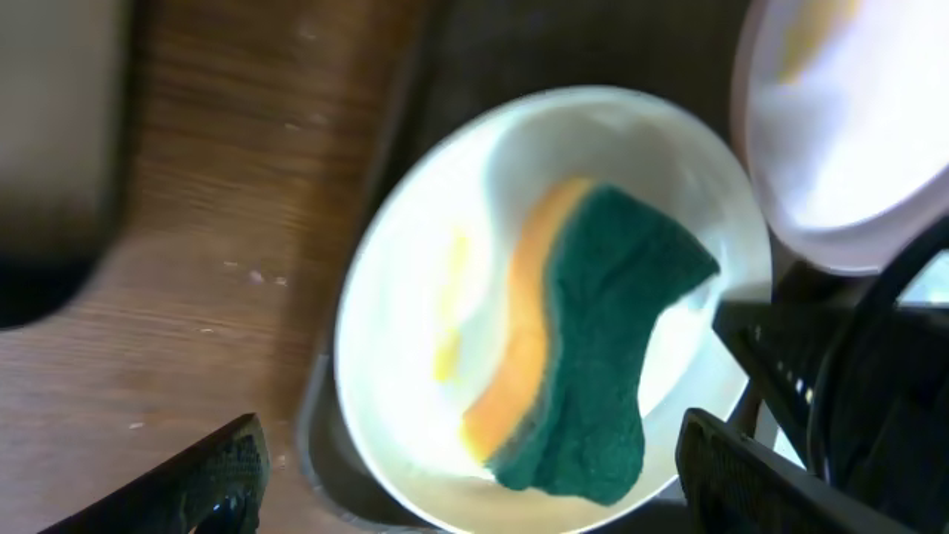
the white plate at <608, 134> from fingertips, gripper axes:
54 mm to the right, then 35 mm up, then 128 mm forward
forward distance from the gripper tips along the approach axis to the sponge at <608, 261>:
83 mm
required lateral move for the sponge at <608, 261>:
Right
